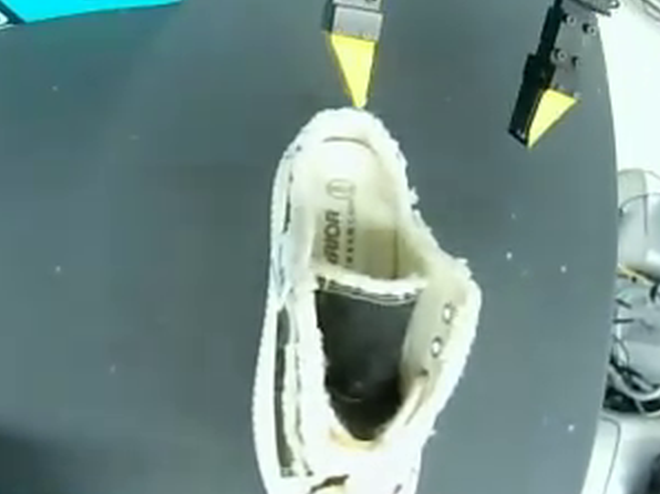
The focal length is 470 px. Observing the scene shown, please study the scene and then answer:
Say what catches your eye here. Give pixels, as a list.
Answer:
- shoe (357,337)

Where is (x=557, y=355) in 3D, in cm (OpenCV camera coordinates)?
(17.6, 7.3, 32.2)

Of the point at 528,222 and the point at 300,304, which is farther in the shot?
the point at 528,222

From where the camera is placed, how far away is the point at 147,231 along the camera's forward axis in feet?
0.925

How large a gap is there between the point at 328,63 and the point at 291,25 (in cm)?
4.1

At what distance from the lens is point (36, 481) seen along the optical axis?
0.802 feet

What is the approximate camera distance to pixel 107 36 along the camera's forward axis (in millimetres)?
293

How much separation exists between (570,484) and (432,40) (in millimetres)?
364

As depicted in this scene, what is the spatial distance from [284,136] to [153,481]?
0.801 ft

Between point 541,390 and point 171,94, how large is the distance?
33.7 cm

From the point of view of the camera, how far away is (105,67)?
0.952 feet

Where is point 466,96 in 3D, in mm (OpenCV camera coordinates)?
(104, -117, 333)

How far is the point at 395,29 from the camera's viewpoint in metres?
0.331

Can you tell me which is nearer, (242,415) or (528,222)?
(242,415)

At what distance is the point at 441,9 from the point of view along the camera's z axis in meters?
0.342

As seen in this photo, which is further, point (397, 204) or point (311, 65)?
point (311, 65)

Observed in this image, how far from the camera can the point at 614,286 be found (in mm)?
341

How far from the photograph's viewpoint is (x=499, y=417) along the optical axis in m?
0.308
